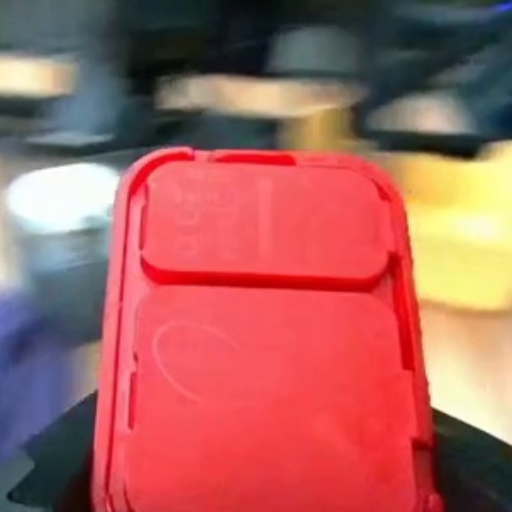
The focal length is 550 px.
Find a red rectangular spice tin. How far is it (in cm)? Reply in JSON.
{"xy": [263, 363], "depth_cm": 7.6}
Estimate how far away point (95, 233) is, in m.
0.324
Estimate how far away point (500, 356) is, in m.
0.405
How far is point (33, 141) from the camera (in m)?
0.491
